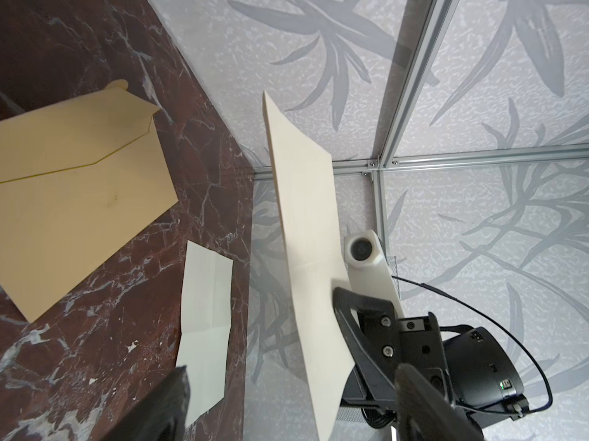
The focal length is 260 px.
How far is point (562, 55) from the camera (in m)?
0.454
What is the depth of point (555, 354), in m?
0.632
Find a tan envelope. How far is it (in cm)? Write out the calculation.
Location: (41, 201)
Opposite edges: (16, 116), (120, 249)
Apparent span = √((120 - 16)² + (249 - 116)²) = 169 px
Real span ≈ 13.9 cm
Distance from the camera = focal length × real span / apparent span = 260 × 13.9 / 169 = 21.4 cm
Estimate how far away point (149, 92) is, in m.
0.332
